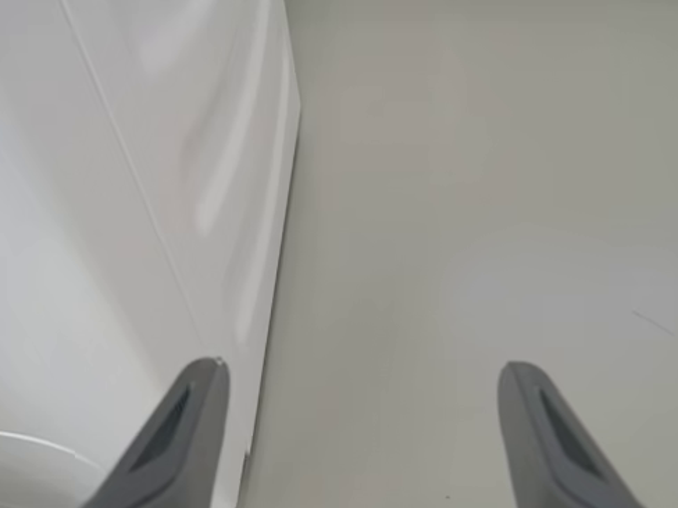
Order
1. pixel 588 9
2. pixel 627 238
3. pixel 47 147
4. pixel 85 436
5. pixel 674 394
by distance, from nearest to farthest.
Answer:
pixel 47 147, pixel 85 436, pixel 674 394, pixel 627 238, pixel 588 9

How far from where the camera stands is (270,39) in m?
0.526

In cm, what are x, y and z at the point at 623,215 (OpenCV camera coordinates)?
(22.3, -3.0, 54.1)

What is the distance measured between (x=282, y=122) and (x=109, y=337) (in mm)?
341

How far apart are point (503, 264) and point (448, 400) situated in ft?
0.418

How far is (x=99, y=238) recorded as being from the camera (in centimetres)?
23.5

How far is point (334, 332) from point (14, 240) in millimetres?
299

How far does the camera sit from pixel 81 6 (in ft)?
0.740

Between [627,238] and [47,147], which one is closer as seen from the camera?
[47,147]

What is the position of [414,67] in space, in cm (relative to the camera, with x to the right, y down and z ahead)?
(7.8, -19.4, 71.6)

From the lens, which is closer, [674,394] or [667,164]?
[674,394]

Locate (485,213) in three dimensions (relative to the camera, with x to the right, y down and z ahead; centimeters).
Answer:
(11.9, -3.4, 56.1)

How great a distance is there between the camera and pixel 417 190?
58.7cm

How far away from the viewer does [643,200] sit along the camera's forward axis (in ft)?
1.801

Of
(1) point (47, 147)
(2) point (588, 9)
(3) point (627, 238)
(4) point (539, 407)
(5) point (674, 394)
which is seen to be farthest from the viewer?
(2) point (588, 9)

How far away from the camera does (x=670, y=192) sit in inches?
21.75

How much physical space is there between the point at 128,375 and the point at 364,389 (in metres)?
0.212

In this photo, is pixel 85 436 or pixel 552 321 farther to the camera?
pixel 552 321

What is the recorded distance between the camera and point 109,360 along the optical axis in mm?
269

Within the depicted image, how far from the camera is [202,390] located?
0.304ft

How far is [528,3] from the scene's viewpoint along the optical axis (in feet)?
2.575

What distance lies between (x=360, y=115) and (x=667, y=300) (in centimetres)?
32.9

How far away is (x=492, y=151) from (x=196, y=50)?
339mm
